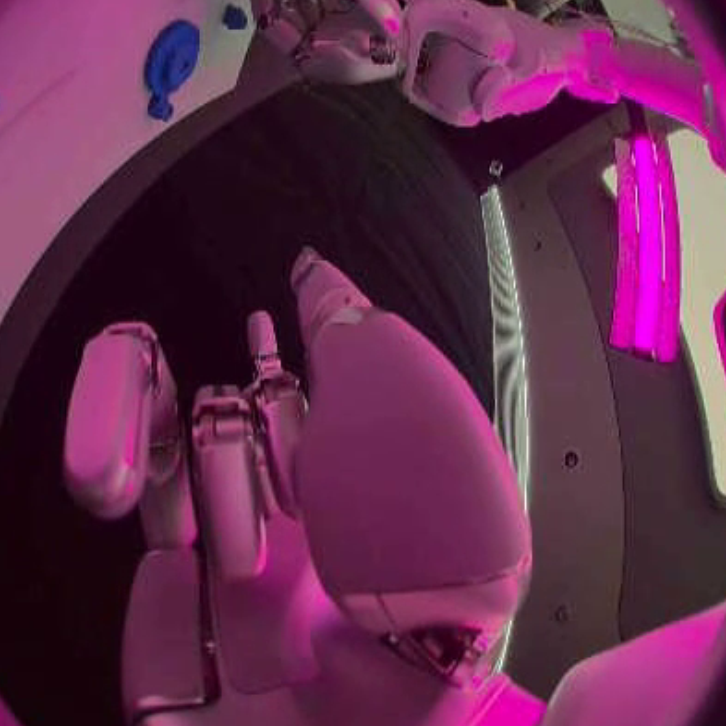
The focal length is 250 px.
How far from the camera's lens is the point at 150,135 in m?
0.154

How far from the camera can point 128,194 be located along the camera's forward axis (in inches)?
7.16

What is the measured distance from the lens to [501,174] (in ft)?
7.573

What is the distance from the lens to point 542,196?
5.997 feet

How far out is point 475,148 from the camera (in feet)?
7.308

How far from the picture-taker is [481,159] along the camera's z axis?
7.525 feet

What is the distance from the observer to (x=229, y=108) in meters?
0.282

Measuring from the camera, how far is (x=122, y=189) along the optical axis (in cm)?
16.7
